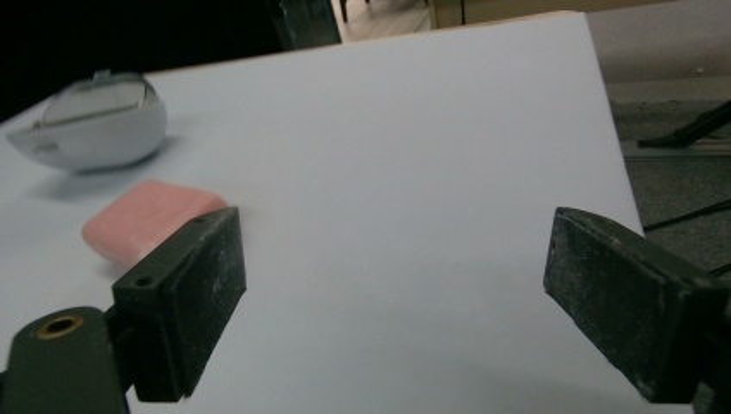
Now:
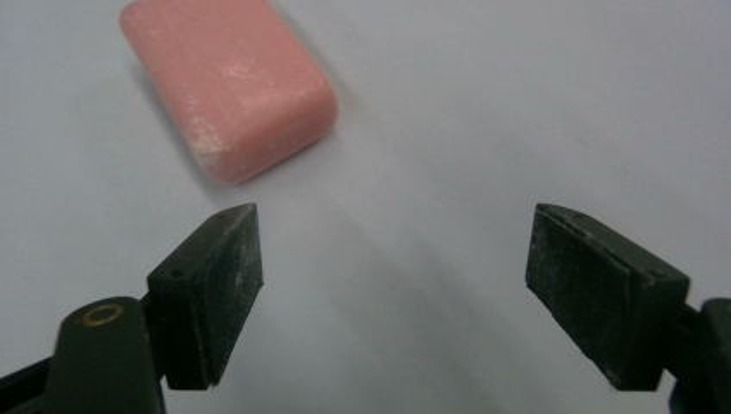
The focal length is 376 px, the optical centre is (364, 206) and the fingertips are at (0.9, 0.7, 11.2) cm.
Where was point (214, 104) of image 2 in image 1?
[148, 232]
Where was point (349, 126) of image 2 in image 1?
[251, 223]
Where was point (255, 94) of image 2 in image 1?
[175, 217]
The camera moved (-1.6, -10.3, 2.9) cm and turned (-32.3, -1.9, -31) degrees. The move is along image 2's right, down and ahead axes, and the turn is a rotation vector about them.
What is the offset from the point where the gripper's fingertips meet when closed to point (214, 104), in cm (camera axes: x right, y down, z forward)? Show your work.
Same point in image 1: (148, 232)
Lens distortion: small
Without the rotation = (148, 232) rotated by (32.3, 1.9, 31) degrees = (202, -132)
Disparity in y = -132 - 104 = -236 px
Pixels from centre = -132 - 206 = -338 px
Depth = (focal length * move down - pixels from centre * move ahead) / disparity = (376 * (-10.3) - (-338) * 2.9) / (-236) = (-3872.8 - (-980.2)) / (-236) = -2892.6 / (-236) = 12.3 cm
Right of the camera = (x - centre x) * depth / focal length = (214 - 364) * 12.3 / 376 = -4.9 cm
Down from the camera = (y - centre y) * depth / focal length = (104 - 206) * 12.3 / 376 = -3.3 cm
From the fingertips = (right, down, depth) - fingertips = (-4.9, -3.3, 12.3) - (0.9, 0.7, 11.2) = (-5.8, -4.0, 1.1) cm
Would closing now pinch that exact spot? no
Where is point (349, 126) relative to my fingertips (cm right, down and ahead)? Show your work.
Same point in image 1: (251, 223)
Lens distortion: small
Without the rotation = (251, 223) rotated by (32.3, 1.9, 31) degrees = (317, -71)
Disparity in y = -71 - 126 = -197 px
Pixels from centre = -71 - 206 = -277 px
Depth = (focal length * move down - pixels from centre * move ahead) / disparity = (376 * (-10.3) - (-277) * 2.9) / (-197) = (-3872.8 - (-803.3)) / (-197) = -3069.5 / (-197) = 15.6 cm
Right of the camera = (x - centre x) * depth / focal length = (349 - 364) * 15.6 / 376 = -0.6 cm
Down from the camera = (y - centre y) * depth / focal length = (126 - 206) * 15.6 / 376 = -3.3 cm
From the fingertips = (right, down, depth) - fingertips = (-0.6, -3.3, 15.6) - (0.9, 0.7, 11.2) = (-1.5, -4.0, 4.4) cm
Would closing now pinch that exact spot? no
